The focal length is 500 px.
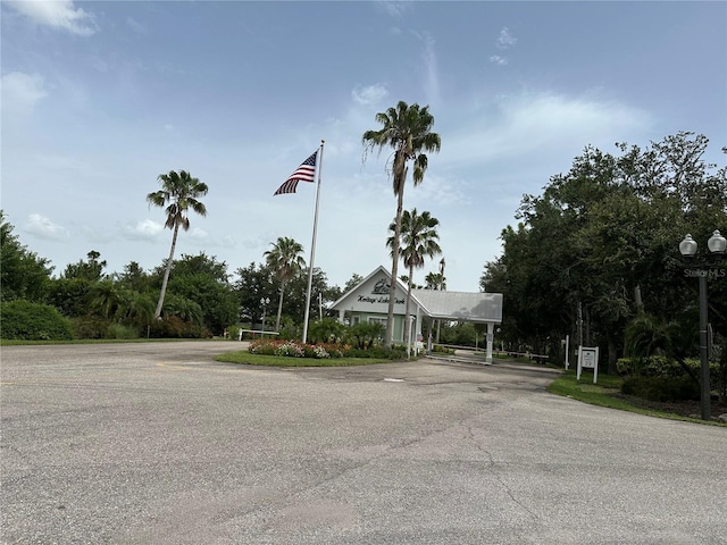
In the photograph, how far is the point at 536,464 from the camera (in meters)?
5.75

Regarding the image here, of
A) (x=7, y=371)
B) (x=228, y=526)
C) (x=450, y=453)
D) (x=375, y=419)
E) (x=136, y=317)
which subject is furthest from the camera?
(x=136, y=317)

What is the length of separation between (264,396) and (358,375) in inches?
253

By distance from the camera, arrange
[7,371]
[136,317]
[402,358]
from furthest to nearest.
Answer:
[136,317]
[402,358]
[7,371]

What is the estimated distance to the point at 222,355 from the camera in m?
18.5

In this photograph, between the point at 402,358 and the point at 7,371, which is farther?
the point at 402,358

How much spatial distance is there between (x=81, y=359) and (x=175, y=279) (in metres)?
35.5

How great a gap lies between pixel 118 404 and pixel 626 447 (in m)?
7.62

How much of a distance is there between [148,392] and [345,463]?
5401 millimetres

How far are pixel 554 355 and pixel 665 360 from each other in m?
31.4

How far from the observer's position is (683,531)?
390 cm

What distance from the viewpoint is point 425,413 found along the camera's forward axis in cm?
891

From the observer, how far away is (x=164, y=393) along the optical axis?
9.15 m

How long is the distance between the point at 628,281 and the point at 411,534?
49.5ft

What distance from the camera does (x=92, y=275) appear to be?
64.9 meters

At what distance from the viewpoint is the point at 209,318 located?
48.5 meters

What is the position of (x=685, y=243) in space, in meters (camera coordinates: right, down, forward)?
(7.40, -0.67, 11.39)

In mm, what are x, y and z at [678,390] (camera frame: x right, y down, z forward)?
(9392, 3503, 14773)

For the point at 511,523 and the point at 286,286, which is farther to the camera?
the point at 286,286

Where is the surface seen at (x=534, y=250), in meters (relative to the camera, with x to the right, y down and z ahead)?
(10.84, -1.40, 31.44)

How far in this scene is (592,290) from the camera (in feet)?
101

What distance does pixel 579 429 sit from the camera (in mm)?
8398

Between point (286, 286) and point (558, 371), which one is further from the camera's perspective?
point (286, 286)
